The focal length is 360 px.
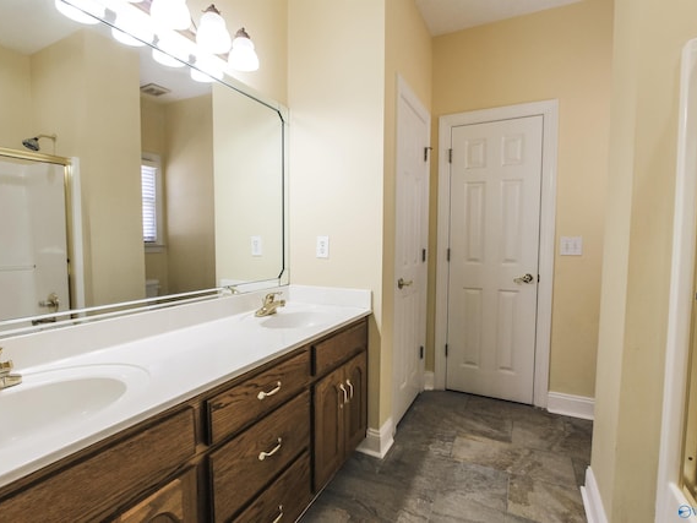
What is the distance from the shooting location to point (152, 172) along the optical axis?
4.52 ft

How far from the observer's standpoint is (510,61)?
2.49 meters

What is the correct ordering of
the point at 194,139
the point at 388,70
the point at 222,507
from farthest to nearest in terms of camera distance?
the point at 388,70 > the point at 194,139 > the point at 222,507

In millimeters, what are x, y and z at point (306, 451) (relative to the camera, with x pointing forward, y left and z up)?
(1370, 163, -734)

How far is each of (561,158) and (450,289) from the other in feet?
3.74

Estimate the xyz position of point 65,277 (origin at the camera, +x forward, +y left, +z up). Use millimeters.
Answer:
(1112, 912, -51)

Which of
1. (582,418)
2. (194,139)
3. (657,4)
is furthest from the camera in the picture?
(582,418)

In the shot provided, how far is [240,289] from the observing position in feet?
5.93

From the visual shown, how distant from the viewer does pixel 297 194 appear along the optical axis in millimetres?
2045

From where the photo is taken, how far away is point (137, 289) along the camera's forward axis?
51.7 inches

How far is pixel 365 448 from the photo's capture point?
6.43 ft

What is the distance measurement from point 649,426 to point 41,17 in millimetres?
2304

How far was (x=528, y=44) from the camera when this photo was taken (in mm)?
2432

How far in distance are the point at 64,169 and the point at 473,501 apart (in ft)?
6.82

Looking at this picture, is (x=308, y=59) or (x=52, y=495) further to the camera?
(x=308, y=59)

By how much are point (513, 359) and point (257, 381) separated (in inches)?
82.8

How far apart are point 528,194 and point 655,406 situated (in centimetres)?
158

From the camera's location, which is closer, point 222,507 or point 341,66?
point 222,507

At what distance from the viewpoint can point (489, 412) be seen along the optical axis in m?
2.46

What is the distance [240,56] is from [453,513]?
7.30ft

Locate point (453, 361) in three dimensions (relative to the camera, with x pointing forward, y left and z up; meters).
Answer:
(2.76, -0.80, -0.77)

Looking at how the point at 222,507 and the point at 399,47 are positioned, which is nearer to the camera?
the point at 222,507

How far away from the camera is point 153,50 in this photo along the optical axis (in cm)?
134
